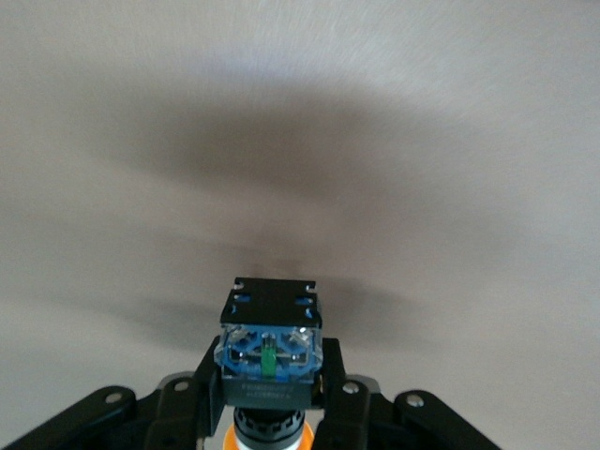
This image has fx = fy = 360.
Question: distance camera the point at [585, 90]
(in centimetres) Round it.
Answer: about 13 cm

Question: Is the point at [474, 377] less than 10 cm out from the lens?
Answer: no

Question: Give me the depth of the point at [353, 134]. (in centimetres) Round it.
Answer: about 14 cm

